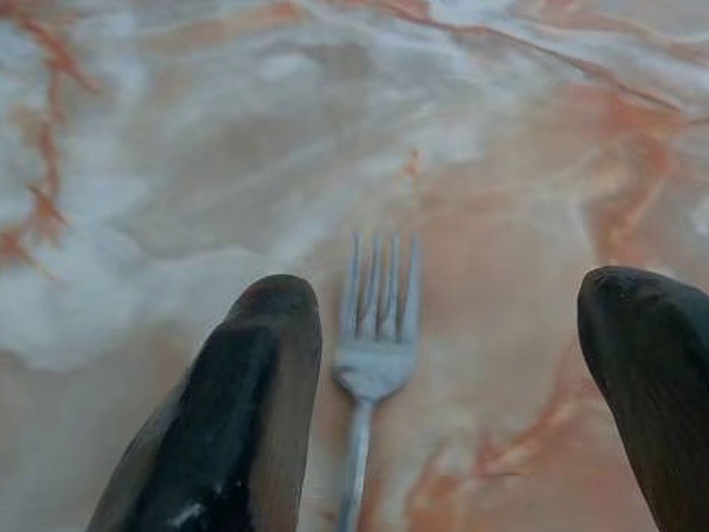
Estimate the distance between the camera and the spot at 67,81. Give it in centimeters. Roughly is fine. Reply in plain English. It's roughly 30 cm from the lens.
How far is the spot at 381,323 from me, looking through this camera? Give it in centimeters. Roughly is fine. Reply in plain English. Looks like 20 cm.
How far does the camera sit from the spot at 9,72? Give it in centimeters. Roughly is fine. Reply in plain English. It's roughly 31 cm from the lens.
